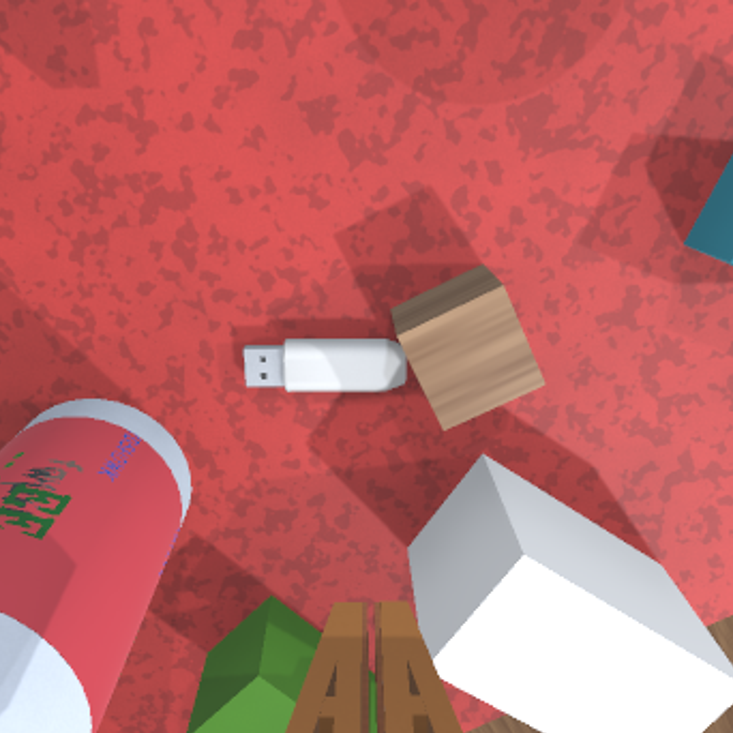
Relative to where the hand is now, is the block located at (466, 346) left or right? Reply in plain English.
In the photo, the block located at (466, 346) is found to the right of the gripper.
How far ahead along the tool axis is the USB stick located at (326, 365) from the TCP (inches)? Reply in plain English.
The remaining forward travel before the fingers are even with the USB stick located at (326, 365) is 4.4 in.
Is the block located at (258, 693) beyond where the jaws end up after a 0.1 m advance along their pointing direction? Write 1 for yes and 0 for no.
0
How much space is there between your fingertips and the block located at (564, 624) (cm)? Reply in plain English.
The gap from the gripper tips to the block located at (564, 624) is around 9.4 cm.
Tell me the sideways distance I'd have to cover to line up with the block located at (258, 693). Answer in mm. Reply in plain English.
The horizontal offset in the image from the tool tip to the block located at (258, 693) is 33 mm left.
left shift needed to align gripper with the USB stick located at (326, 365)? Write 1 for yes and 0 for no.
1
